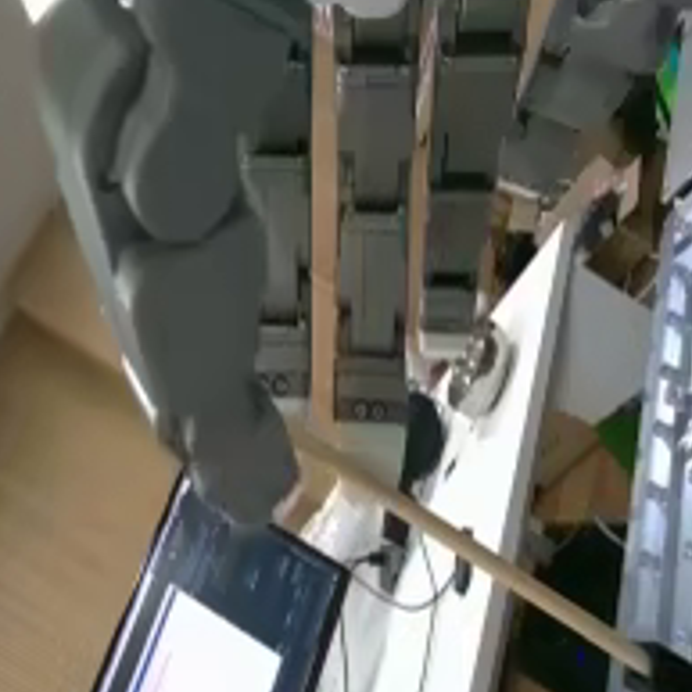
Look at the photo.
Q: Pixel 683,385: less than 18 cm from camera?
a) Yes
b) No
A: b)
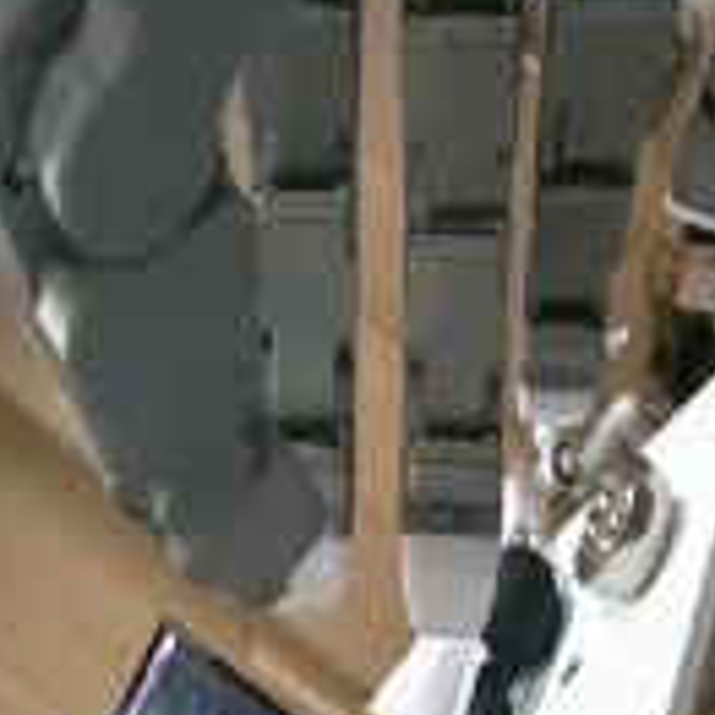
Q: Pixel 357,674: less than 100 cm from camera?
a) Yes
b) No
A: b)
